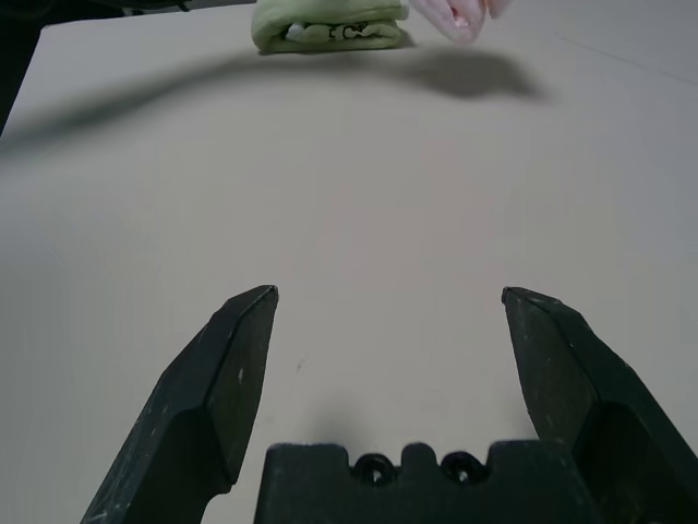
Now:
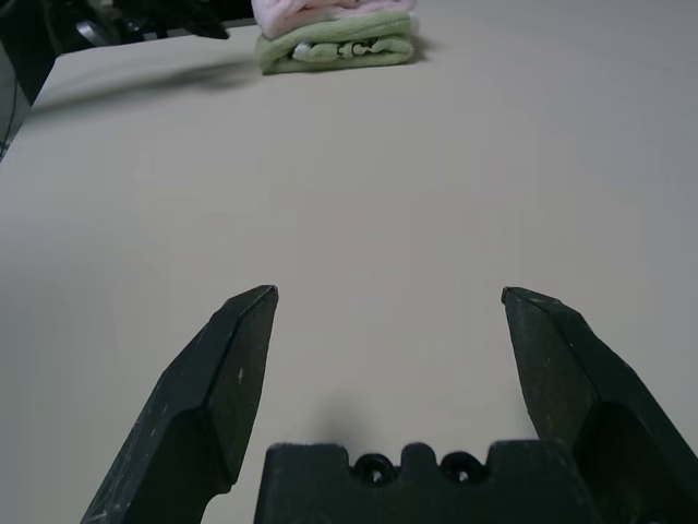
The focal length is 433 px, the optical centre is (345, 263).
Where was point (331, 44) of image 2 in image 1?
[323, 25]
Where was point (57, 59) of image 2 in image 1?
[42, 31]
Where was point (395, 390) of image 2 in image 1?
[398, 327]
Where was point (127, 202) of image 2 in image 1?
[138, 168]
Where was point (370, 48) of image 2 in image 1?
[360, 32]
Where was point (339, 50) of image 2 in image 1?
[331, 33]
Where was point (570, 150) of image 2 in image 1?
[546, 133]
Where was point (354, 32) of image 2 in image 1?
[347, 15]
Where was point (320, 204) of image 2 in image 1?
[322, 174]
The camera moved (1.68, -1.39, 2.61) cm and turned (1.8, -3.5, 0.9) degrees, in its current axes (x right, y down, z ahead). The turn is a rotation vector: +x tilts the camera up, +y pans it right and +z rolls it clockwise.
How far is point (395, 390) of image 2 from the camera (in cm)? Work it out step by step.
Match in image 1: (398, 327)
Lens distortion: small
Without the rotation = (398, 327) rotated by (-1.8, 3.5, -0.9) degrees = (427, 341)
Disparity in y = 341 - 390 = -49 px
Pixels from centre = 341 - 263 = 78 px
Depth = (focal length · move down - pixels from centre · move ahead) / disparity = (433 · (-1.39) - 78 · 2.61) / (-49) = (-601.87 - 203.58) / (-49) = -805.45 / (-49) = 16.4 cm
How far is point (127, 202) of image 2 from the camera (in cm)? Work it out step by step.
Match in image 1: (138, 168)
Lens distortion: small
Without the rotation = (138, 168) rotated by (-1.8, 3.5, -0.9) degrees = (169, 187)
Disparity in x = 169 - 127 = 42 px
Pixels from centre = 169 - 345 = -176 px
Depth = (focal length · move right - pixels from centre · move ahead) / disparity = (433 · 1.68 - (-176) · 2.61) / 42 = (727.44 - (-459.36)) / 42 = 1186.8 / 42 = 28.3 cm
